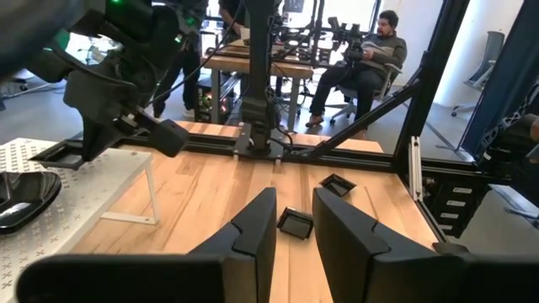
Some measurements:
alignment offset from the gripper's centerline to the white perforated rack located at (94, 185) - 23.2 centimeters left, 9.7 centimeters down
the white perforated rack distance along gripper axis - 20.8 centimeters
